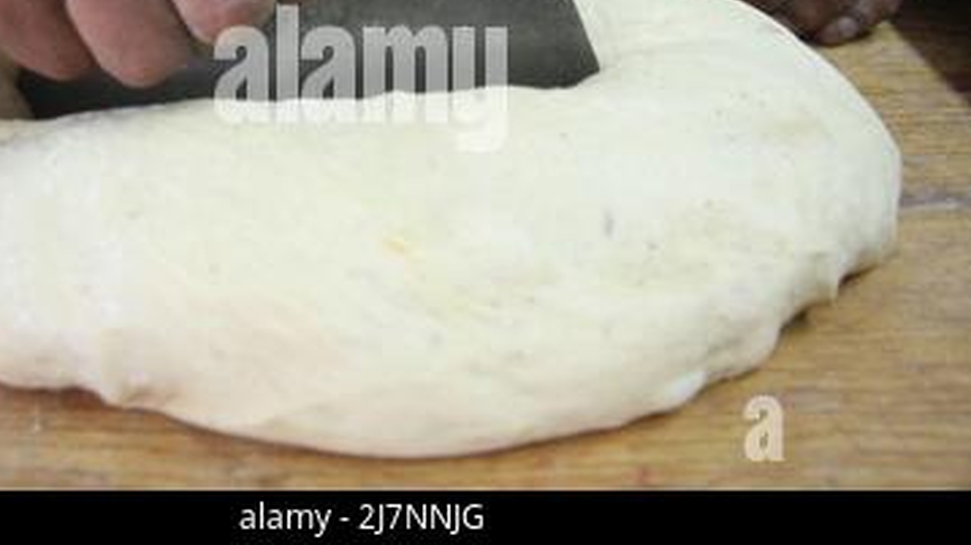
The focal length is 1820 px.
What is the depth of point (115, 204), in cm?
46.5
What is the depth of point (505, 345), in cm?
44.8
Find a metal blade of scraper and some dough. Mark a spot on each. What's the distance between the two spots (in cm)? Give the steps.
Metal blade of scraper: pixel (394, 31), depth: about 51.6 cm
Dough: pixel (359, 229), depth: about 45.8 cm
Gap across the image: about 5.3 cm
Depth gap = 51.6 - 45.8 = 5.8 cm
Total distance = sqrt(gap across the image^2 + depth gap^2) = sqrt(5.3^2 + 5.8^2) = 7.9 cm
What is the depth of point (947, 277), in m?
0.521
